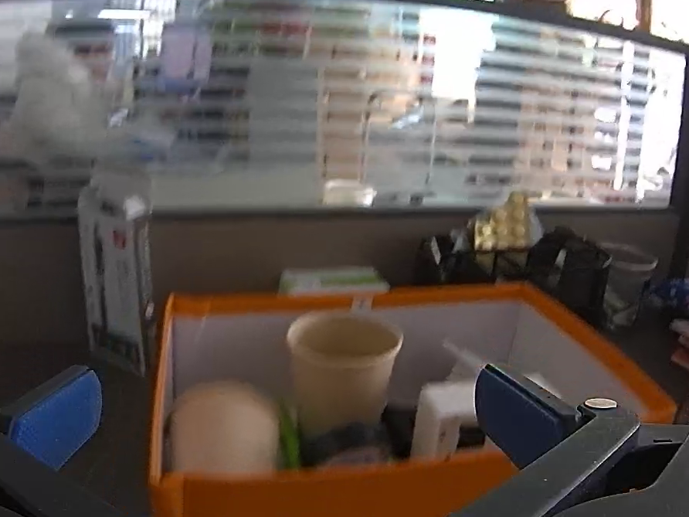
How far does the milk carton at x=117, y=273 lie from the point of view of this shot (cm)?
46.6 cm

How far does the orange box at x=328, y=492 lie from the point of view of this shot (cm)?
22.7 cm

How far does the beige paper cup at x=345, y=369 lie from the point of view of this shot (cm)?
33.8 cm

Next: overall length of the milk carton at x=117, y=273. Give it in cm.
17.6 cm

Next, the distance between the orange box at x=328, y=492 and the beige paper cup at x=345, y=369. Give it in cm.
11.6 cm

